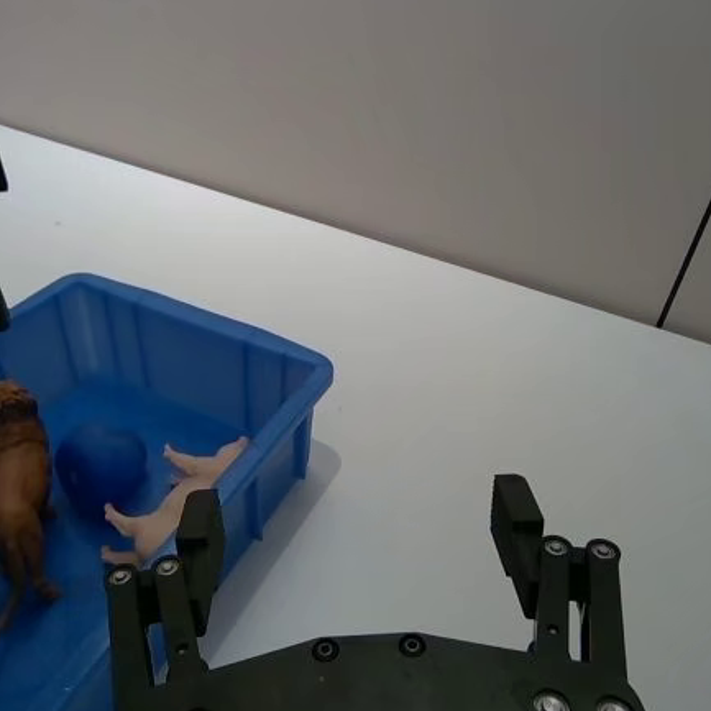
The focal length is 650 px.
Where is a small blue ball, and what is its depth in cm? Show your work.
Pixel: (102, 458)
Edge pixels: (64, 489), (138, 437)
Size in the image = sqrt((138 - 64)**2 + (489 - 437)**2) = 90 px
Physical size ~ 4.5 cm
Distance = focal length * physical size / size in the image = 650 * 4.5 / 90 = 32.5 cm
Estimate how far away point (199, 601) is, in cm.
14.3
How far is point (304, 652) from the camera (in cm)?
11.5
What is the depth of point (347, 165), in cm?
58.2
